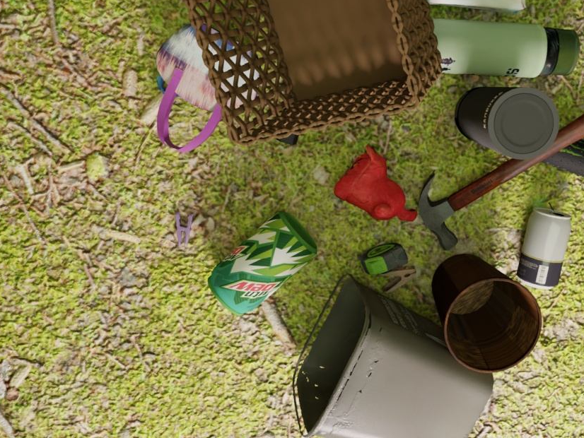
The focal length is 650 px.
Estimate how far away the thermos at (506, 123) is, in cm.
85.1
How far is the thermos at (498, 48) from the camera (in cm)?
91.5
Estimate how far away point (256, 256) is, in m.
0.88
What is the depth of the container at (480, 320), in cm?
93.2
